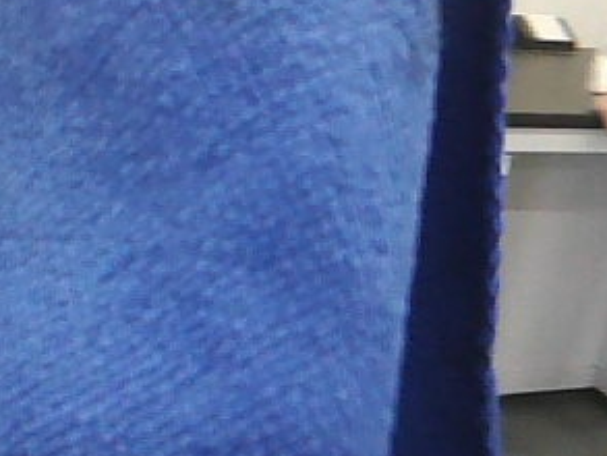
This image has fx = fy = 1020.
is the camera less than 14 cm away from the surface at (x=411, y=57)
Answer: yep
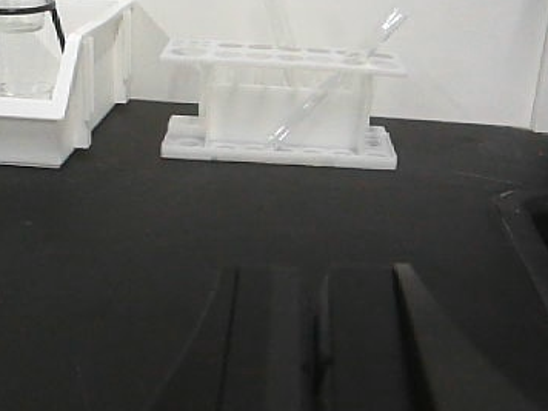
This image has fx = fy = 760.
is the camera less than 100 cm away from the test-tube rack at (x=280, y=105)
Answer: yep
